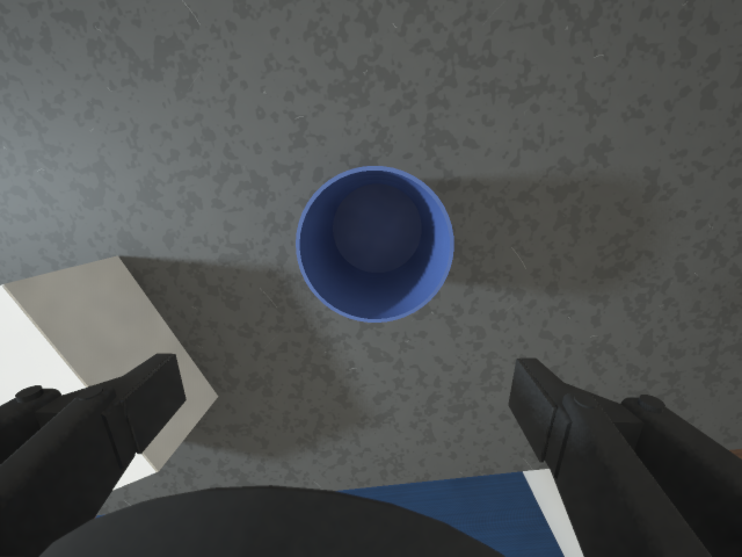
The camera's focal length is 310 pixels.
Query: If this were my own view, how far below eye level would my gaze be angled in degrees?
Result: approximately 74 deg
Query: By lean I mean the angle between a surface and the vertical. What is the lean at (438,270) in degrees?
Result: approximately 3 deg
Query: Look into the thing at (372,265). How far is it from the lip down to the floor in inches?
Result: approximately 3.1 inches
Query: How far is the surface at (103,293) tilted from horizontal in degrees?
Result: approximately 90 deg
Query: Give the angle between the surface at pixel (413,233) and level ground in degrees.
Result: approximately 1 deg
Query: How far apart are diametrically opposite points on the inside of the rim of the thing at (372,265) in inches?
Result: approximately 3.0 inches
